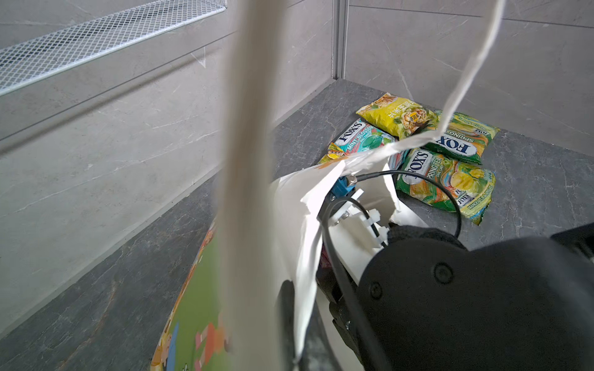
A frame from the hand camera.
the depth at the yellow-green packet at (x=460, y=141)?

429 millimeters

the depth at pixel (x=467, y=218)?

368 millimeters

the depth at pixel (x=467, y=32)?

481 millimeters

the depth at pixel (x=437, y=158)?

416 millimeters

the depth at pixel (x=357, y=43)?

659 millimeters

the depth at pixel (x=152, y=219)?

438 millimeters

